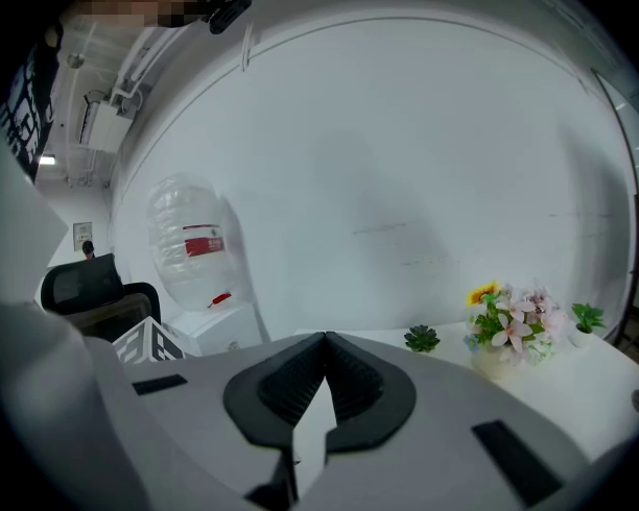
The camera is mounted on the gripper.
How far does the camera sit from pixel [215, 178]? ~24.5 in.
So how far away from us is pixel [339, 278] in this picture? ~20.0 in.
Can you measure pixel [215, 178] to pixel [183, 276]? ~18.3 in.
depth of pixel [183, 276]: ~17.5 in.
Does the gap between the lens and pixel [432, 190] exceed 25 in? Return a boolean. False
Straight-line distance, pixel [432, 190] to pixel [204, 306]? ~33.6 in.
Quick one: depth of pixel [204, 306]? ~19.5 in.
